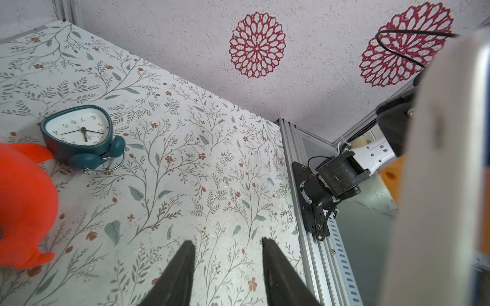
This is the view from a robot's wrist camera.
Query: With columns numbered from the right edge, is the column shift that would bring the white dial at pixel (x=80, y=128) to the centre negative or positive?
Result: negative
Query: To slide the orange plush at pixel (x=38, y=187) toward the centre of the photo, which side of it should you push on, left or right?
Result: left
